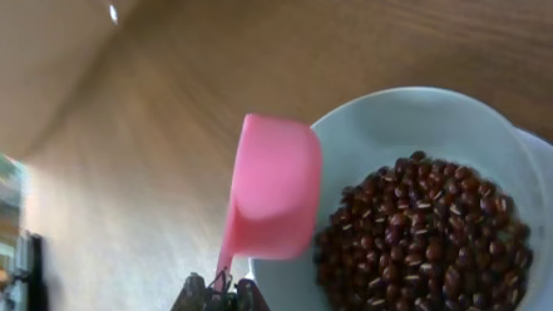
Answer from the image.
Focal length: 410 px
From the viewpoint of this photo, pixel <291, 171> is 12.0 centimetres away.
Weighing pixel <6, 141> against pixel <319, 227> for camera distance, the nearer is pixel <319, 227>.
Pixel <539, 146> lies at roughly 18.5 centimetres from the camera.
Seen from the camera, pixel <384, 77> lies at a depth of 31.1 centimetres.
Measured point to point, pixel <384, 77> and pixel <6, 141> are 87.2 centimetres apart.
